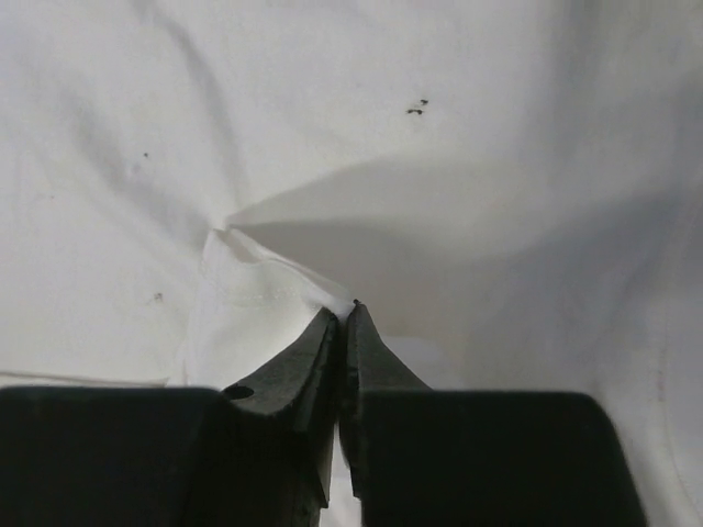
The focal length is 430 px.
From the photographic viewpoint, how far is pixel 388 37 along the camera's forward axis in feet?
0.578

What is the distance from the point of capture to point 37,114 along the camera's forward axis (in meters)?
0.219

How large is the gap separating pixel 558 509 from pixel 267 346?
0.584ft

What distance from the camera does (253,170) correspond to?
7.91 inches

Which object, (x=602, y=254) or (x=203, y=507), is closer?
(x=203, y=507)

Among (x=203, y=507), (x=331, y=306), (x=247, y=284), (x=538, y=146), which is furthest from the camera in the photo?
(x=247, y=284)

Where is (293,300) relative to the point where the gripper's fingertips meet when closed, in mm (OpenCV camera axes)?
(-23, -2, 35)

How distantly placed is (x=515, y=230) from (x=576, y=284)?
0.111 ft

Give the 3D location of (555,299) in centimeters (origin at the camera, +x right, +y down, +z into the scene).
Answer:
(8.2, 1.6, 18.1)

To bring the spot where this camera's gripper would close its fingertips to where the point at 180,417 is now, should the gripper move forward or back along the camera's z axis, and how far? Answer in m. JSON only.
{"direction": "back", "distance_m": 0.117}

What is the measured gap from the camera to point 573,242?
0.575 feet

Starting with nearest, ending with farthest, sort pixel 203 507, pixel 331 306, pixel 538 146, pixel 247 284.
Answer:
pixel 203 507 → pixel 331 306 → pixel 538 146 → pixel 247 284

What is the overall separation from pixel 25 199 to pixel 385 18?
21.3cm

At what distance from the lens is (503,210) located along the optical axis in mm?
179

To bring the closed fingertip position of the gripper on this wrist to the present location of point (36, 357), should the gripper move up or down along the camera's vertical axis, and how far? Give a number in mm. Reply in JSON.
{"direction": "down", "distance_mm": 39}

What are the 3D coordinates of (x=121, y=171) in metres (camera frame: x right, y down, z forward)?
(-0.121, -0.045, 0.216)

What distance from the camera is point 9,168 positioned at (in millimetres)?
232

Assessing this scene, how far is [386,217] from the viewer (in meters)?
0.191

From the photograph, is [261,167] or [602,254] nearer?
[602,254]

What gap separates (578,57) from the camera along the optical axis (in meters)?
0.162

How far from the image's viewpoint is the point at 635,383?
181 mm

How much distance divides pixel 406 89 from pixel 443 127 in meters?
0.022

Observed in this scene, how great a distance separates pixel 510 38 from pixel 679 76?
6.2 cm

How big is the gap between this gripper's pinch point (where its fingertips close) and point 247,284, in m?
0.067

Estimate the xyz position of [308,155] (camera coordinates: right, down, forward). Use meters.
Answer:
(-0.024, -0.048, 0.194)

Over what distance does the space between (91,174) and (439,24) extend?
18.4cm

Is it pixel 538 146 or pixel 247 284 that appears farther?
pixel 247 284
